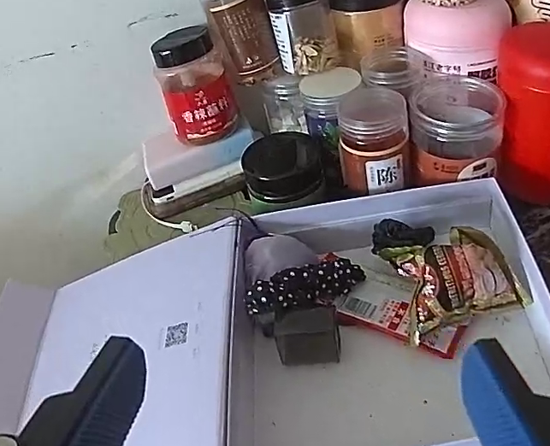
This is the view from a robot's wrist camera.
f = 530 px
> Estimate how far from the lens the polka-dot scrunchie at 304,284 is. Give it in centimeters. Roughly is fine. Digits only.
39
> Estimate how far from the lens the red-and-white sachet at 381,313 is. Give it in centimeters. Roughly is fine. Digits only.
40
> Estimate how far from the lens the small dark cube at 309,339 is. Give it in centimeters. Roughly is fine. Digits only.
37
> Estimate how far from the lens the open white box at 381,399 is. Give it in centimeters. Roughly is fine. Digits only.
36
